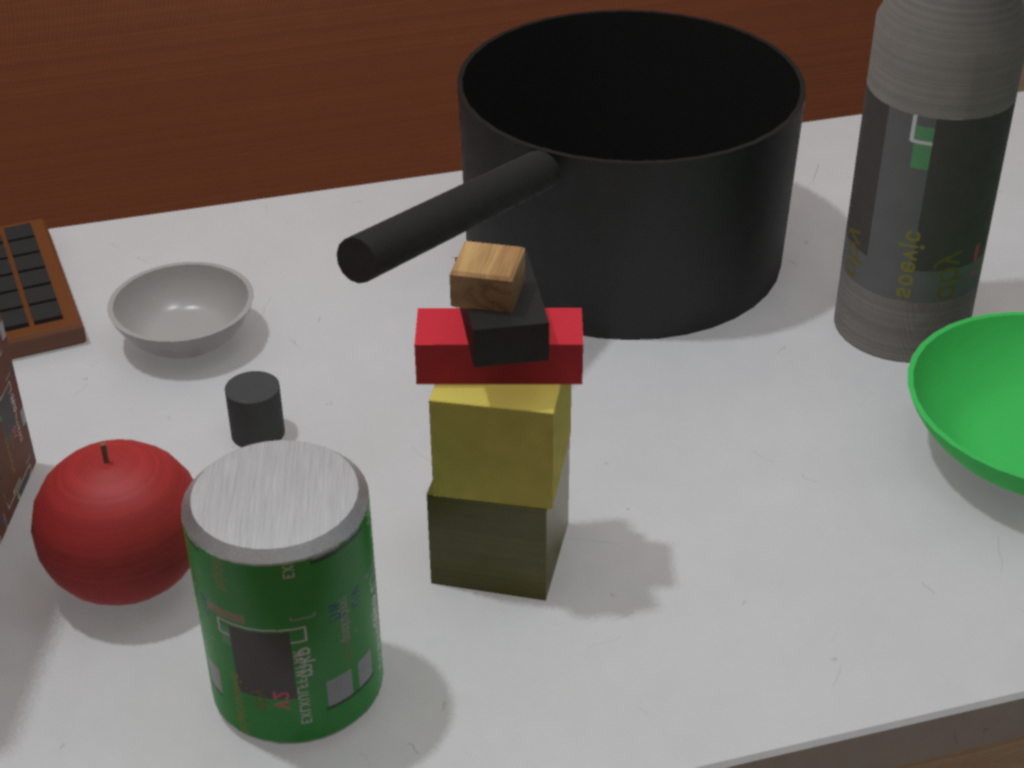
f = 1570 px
**How far back is the pot @ (619, 214) relative to the cube @ (499, 441), as seen by the camera? (in meters)**
Approx. 0.167 metres.

**Can you tell how far the cylinder @ (254, 408) is from the camera? (in meters)**
Approx. 0.800 metres.

**Looking at this photo, what's the depth of the can @ (285, 589)? (in meters)**
Approx. 0.601 metres.

**Guess how far point (309, 709) is from the lens. (in meters)**
Approx. 0.642 metres.

**I'd like the distance from the camera to point (966, 16). (in meters)**
Approx. 0.759 metres.

**Estimate depth: point (444, 581). (in meters)**
Approx. 0.732 metres.

